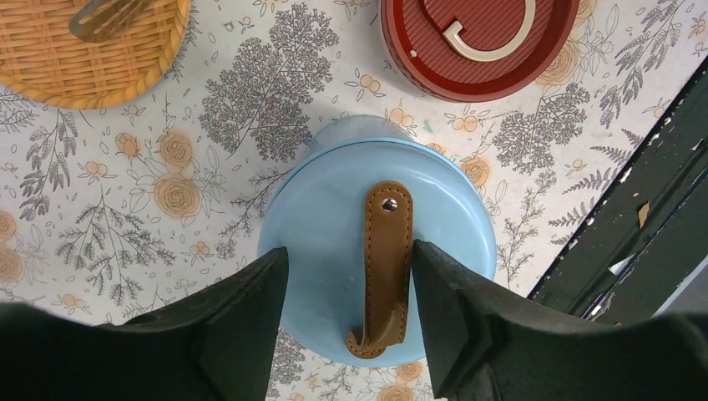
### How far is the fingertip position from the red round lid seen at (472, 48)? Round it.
6 in

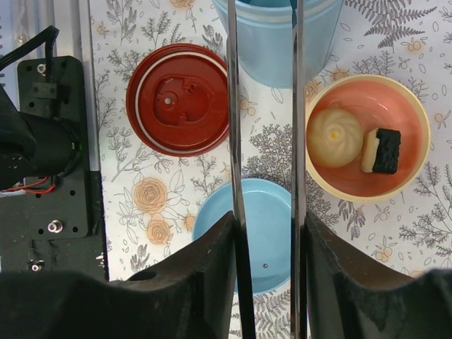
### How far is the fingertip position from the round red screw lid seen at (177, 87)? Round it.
10 in

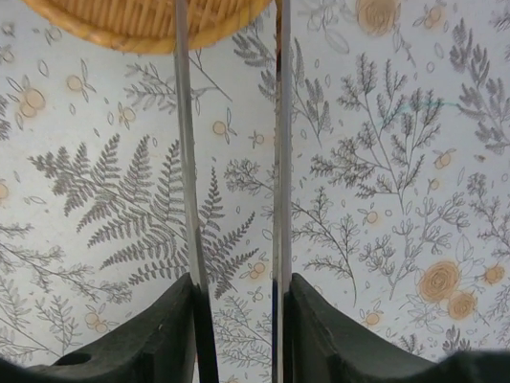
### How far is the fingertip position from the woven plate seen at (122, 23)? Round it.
6 in

